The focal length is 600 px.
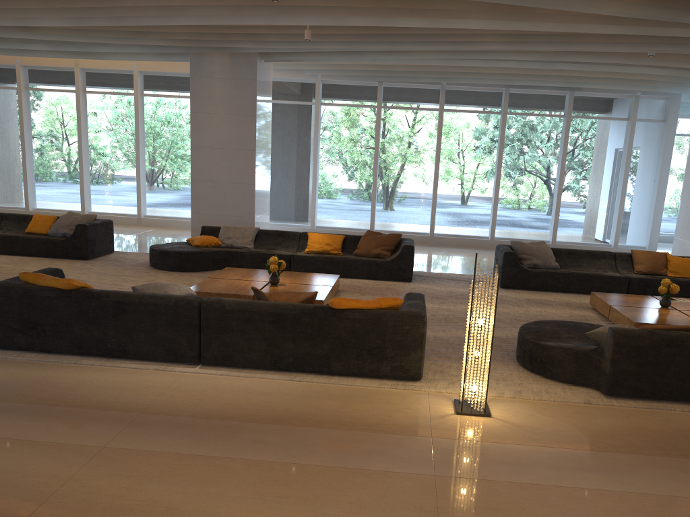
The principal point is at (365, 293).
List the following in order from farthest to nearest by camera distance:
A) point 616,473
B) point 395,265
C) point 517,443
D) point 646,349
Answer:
point 395,265, point 646,349, point 517,443, point 616,473

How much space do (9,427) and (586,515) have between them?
3.52m

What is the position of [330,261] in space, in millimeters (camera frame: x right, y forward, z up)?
(-537, 9120, 480)

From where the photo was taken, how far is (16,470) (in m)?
3.30

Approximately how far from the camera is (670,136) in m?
12.9

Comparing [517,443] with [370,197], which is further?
[370,197]

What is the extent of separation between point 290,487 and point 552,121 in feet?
39.2

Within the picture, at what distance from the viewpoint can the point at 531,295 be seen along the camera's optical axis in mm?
8658

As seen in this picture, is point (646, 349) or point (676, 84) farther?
point (676, 84)

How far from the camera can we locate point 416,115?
13.4 meters

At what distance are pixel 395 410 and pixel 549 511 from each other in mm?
1444

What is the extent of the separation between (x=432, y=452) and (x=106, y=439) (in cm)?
204

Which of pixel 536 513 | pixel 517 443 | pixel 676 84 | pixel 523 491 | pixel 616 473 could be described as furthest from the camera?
pixel 676 84

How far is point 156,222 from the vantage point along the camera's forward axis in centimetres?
1409

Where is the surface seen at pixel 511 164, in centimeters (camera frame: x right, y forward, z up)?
(329, 1345, 289)

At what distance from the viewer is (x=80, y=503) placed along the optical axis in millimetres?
3031

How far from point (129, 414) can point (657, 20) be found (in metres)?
7.39

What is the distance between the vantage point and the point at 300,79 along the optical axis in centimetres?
1333

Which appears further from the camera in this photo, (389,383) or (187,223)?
(187,223)

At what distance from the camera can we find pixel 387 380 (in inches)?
196

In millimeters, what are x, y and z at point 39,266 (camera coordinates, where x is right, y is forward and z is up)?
(-4774, 8743, 382)

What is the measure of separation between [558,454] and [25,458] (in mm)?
3234

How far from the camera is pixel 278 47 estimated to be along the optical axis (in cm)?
965
